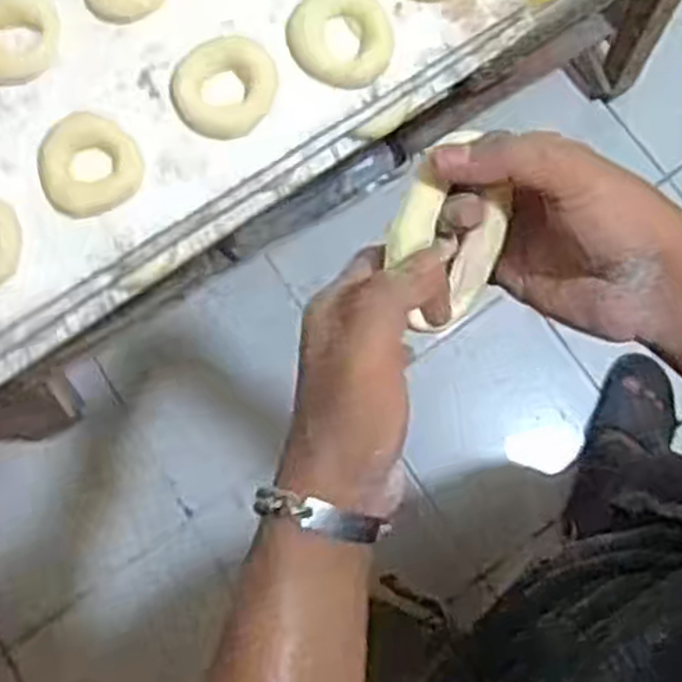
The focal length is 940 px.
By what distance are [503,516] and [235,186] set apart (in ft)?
2.835

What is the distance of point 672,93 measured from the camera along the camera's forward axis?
1.538m

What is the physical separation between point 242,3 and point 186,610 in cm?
109.5

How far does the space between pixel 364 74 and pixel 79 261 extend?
9.27 inches

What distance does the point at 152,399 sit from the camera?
4.886 feet

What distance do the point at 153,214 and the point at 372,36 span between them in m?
0.200

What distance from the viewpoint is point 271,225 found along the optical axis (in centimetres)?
128.8

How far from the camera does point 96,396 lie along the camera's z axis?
4.795ft

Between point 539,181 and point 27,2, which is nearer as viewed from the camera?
point 539,181

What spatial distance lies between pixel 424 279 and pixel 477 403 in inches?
44.53

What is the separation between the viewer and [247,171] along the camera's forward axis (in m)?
0.656

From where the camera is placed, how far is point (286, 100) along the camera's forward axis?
2.139 ft

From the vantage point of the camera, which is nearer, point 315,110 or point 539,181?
point 539,181

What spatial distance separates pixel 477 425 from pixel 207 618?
502 mm

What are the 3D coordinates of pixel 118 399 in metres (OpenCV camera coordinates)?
(-0.333, 0.077, 1.468)

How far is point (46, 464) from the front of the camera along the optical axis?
144.4 cm

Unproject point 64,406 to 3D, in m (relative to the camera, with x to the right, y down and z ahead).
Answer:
(-0.403, 0.085, 1.432)

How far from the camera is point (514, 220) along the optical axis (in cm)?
43.1

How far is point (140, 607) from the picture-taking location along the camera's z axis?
151.5 centimetres

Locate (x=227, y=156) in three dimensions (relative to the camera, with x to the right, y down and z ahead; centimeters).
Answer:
(-8.1, -13.1, 65.3)
